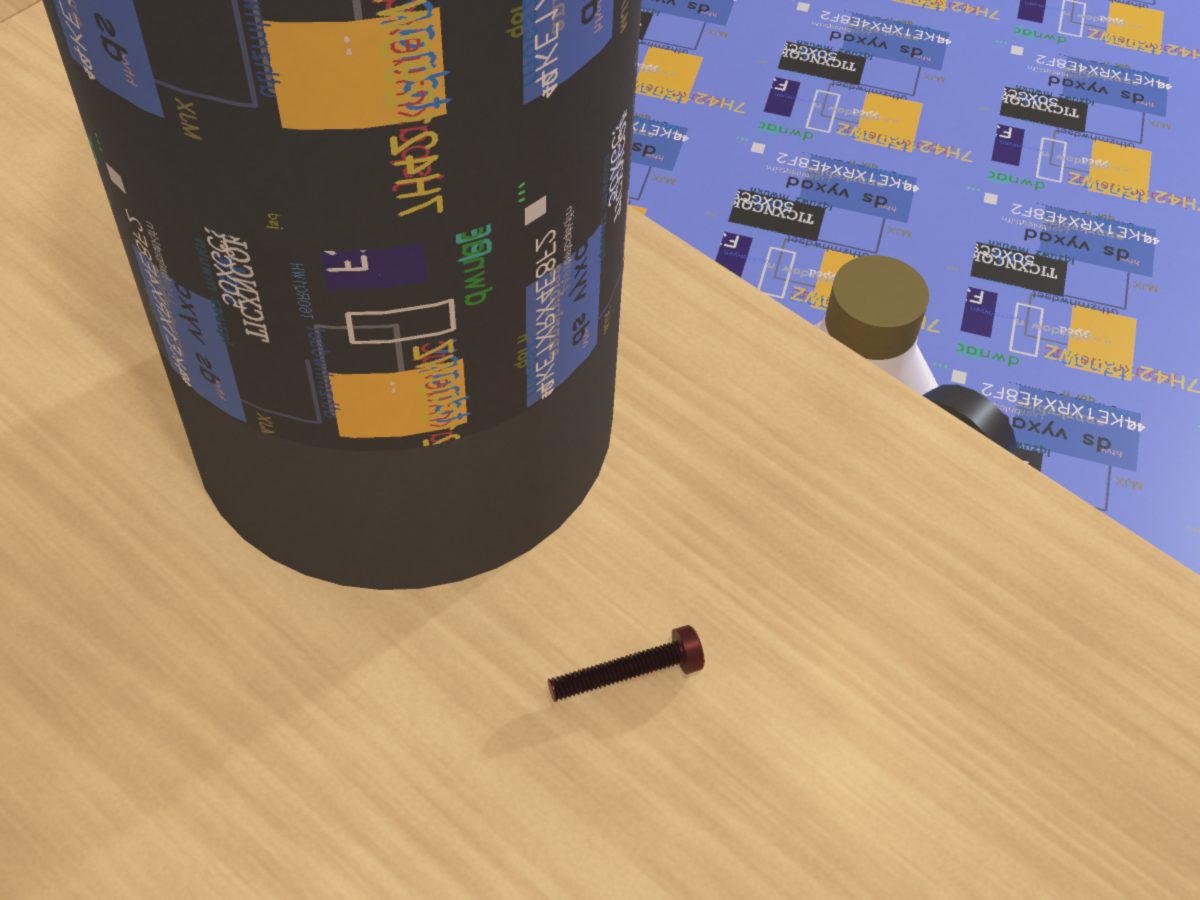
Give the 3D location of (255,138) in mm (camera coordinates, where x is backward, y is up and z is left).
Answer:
(-165, 35, 39)

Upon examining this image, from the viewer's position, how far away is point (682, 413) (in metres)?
0.269

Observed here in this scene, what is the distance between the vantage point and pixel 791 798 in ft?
0.743

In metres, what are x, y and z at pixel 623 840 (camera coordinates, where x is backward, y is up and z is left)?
(-0.222, -0.059, -0.004)

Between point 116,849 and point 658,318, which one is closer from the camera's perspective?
point 116,849

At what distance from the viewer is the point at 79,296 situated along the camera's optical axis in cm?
28.1

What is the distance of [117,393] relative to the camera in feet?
0.878

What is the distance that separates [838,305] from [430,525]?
0.824 ft

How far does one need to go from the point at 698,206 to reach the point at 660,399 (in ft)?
2.162

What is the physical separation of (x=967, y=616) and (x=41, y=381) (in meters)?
0.170

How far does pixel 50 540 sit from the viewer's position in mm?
249

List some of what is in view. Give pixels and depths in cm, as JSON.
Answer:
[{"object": "bolt", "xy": [633, 665], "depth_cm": 23.3}]

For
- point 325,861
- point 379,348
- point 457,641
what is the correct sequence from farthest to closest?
point 457,641 → point 325,861 → point 379,348

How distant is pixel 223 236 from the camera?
18.0 centimetres

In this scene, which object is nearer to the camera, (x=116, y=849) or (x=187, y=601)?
(x=116, y=849)

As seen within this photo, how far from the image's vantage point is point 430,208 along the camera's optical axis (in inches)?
6.93

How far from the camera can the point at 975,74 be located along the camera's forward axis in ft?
3.262

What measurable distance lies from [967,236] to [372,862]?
75.9 cm
